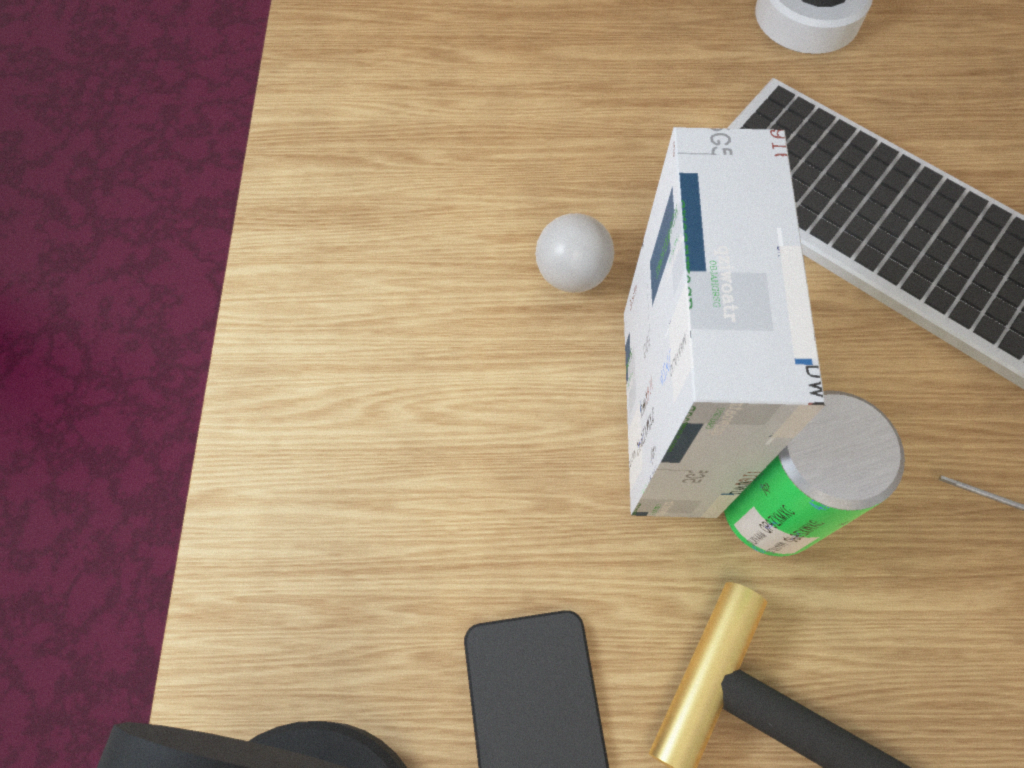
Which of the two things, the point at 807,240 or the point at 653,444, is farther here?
the point at 807,240

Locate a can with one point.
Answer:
(820, 478)

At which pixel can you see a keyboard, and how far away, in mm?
[902, 229], 581 mm

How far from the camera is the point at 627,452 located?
52.6cm

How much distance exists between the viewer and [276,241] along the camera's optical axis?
1.957 feet

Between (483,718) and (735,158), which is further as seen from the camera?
(483,718)

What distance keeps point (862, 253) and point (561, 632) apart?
1.159ft

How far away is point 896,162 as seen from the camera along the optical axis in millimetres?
607

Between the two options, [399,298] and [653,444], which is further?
[399,298]

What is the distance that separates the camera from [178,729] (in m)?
0.314

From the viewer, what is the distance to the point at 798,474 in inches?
15.47

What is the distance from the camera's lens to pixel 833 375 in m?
0.550

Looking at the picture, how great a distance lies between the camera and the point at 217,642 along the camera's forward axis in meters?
0.475

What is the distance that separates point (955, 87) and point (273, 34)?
1.957 ft

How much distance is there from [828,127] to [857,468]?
351 mm

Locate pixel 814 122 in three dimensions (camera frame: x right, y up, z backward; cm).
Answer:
(24.5, 21.2, -62.4)

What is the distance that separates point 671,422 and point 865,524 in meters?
0.212

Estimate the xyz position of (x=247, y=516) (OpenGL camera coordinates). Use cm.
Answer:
(-17.4, -8.7, -50.8)

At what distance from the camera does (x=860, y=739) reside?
0.435m
